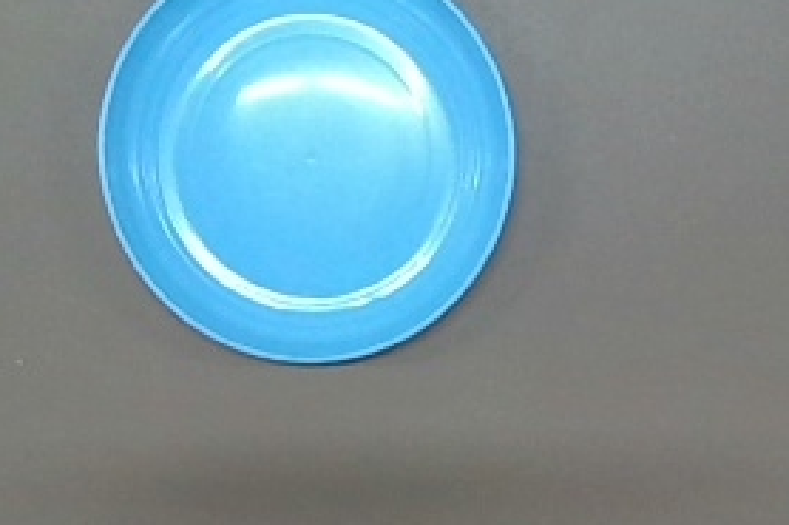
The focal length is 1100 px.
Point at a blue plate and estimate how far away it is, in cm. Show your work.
Pixel: (307, 120)
Endpoints: (100, 151), (512, 151)
Size in pixels = 512 − 100 = 412 px
True size ≈ 19.6 cm
Distance from the camera = focal length × true size ÷ size in pixels = 1100 × 19.6 ÷ 412 = 52.3 cm
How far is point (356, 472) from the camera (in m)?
0.569
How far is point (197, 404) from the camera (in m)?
0.563
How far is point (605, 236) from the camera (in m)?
0.550
